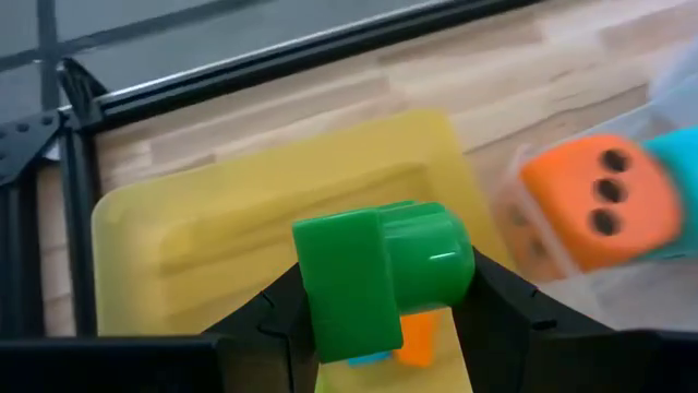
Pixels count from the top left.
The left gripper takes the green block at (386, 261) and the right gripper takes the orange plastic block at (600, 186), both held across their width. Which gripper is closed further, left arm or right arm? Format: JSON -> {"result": "left arm"}
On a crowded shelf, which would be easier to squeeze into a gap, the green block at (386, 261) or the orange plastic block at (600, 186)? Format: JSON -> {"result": "the green block"}
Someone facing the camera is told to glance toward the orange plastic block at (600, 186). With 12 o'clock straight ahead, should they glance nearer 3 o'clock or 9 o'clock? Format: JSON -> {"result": "9 o'clock"}
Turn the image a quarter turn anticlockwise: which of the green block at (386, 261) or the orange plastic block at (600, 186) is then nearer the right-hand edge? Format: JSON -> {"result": "the green block"}
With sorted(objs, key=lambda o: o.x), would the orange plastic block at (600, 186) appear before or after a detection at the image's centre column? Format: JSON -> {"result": "after"}
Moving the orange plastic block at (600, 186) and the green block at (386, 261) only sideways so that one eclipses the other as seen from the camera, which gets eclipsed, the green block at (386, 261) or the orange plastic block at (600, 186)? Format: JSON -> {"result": "the orange plastic block"}
